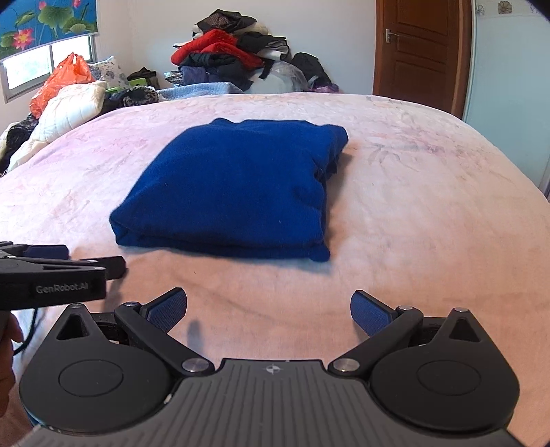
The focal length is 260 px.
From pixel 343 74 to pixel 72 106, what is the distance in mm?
2203

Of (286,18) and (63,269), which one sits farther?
(286,18)

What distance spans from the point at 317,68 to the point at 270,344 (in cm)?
229.6

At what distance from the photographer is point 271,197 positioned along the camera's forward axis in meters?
0.20

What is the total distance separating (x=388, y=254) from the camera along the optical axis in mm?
194

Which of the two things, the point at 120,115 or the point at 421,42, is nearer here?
the point at 120,115

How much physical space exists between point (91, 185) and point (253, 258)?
302 millimetres

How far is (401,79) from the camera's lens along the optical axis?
1.88 meters

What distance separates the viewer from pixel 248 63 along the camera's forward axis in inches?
65.64

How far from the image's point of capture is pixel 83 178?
1.104 ft

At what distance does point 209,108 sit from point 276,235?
546 millimetres

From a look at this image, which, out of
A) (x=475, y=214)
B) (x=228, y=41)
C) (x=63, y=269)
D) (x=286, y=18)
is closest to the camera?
(x=63, y=269)

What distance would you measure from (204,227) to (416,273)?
0.555ft

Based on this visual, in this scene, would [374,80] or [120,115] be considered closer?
[120,115]

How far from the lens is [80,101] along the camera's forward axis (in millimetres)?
649

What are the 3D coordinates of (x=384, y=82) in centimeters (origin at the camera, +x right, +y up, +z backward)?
(104.5, 138.4, -194.8)

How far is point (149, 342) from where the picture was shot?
0.06 m

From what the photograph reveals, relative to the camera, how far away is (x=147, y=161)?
1.182ft

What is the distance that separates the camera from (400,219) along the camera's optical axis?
0.748 ft

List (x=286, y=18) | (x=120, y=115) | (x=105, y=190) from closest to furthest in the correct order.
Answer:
(x=105, y=190)
(x=120, y=115)
(x=286, y=18)

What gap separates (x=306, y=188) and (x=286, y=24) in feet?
8.06

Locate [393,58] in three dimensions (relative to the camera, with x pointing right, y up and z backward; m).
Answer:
(1.102, 1.583, -1.774)

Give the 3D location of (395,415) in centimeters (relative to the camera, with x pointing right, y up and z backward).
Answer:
(2.5, -3.8, -3.8)
